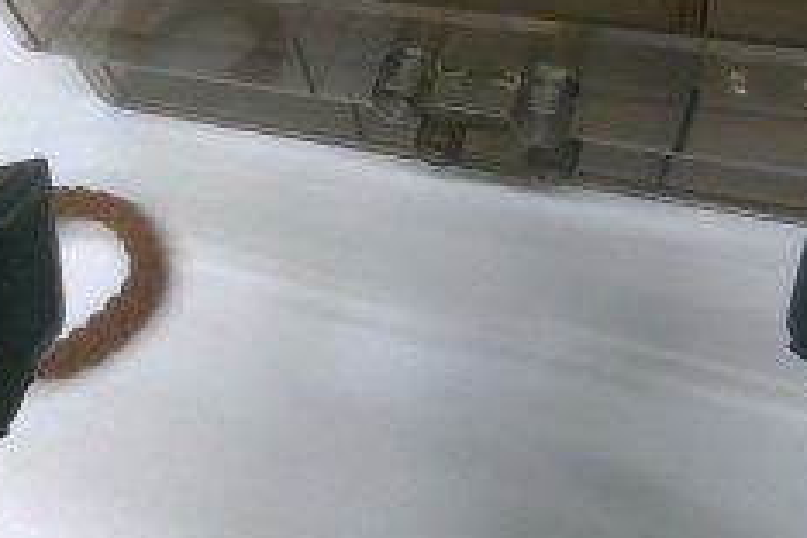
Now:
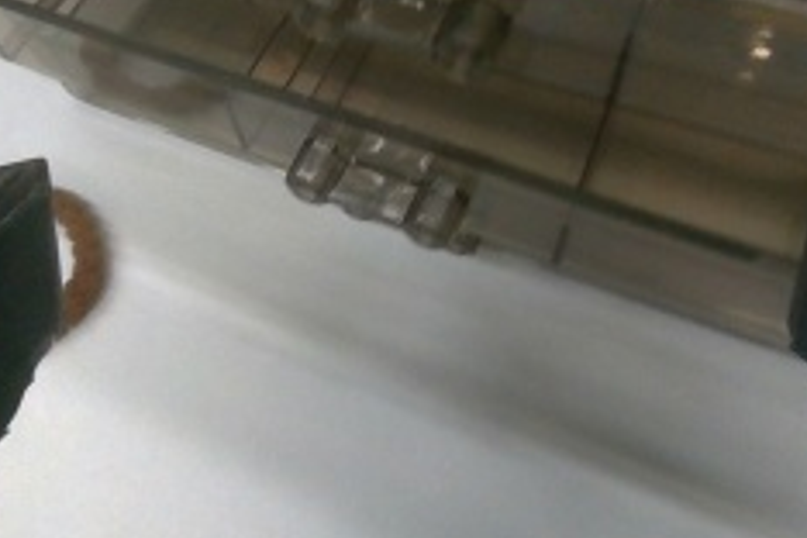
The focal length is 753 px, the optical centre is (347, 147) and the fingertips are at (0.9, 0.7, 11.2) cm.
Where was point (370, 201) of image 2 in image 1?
[467, 107]
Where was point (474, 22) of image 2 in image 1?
out of view
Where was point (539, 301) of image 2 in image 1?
[641, 229]
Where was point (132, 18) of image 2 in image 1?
out of view
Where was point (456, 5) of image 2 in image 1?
out of view
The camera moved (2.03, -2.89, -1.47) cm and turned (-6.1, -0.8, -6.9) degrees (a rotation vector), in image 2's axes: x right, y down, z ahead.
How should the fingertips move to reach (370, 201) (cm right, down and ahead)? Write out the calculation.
In image 1: (467, 107)
Lens distortion: small
Corrected for the turn = (467, 107) rotated by (6.1, 0.8, 6.9) degrees = (488, 41)
Parallax in y = 41 - 201 = -160 px
Pixels from centre = 41 - 147 = -106 px
Depth = (focal length * move down - pixels from centre * move ahead) / parallax = (753 * (-2.89) - (-106) * (-1.47)) / (-160) = (-2176.17 - 155.82) / (-160) = -2331.99 / (-160) = 14.6 cm
Right of the camera = (x - centre x) * depth / focal length = (370 - 347) * 14.6 / 753 = 0.4 cm
Down from the camera = (y - centre y) * depth / focal length = (201 - 147) * 14.6 / 753 = 1.0 cm
From the fingertips = (right, down, depth) - fingertips = (0.4, 1.0, 14.6) - (0.9, 0.7, 11.2) = (-0.5, 0.3, 3.4) cm
Between the fingers? no
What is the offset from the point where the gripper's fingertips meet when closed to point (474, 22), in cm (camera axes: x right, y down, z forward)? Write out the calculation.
In image 1: out of view, so can't triangulate
Depth by eye ~ 12.0 cm
Right of the camera = (x - centre x) * depth / focal length = (474 - 347) * 12.0 / 753 = 2.0 cm
Down from the camera = (y - centre y) * depth / focal length = (22 - 147) * 12.0 / 753 = -2.0 cm
From the fingertips = (right, down, depth) - fingertips = (2.0, -2.0, 12.0) - (0.9, 0.7, 11.2) = (1.1, -2.7, 0.8) cm
Between the fingers? no
